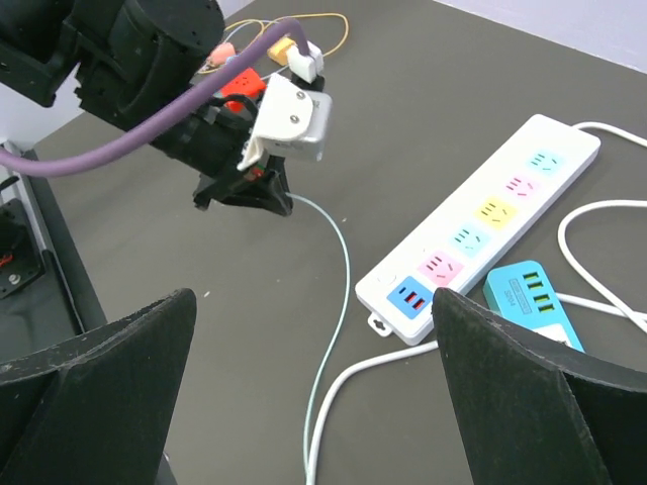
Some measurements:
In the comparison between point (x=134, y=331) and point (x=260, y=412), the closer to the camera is point (x=134, y=331).
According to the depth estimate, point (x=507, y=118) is 49.9 cm from the camera.
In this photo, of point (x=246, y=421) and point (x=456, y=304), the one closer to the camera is point (x=456, y=304).
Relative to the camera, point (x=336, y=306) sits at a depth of 42.3 cm.
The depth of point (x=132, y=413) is 9.9 cm.
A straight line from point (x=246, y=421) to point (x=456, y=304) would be 31.6 cm long.
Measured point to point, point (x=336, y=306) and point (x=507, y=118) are 32.5 cm apart.
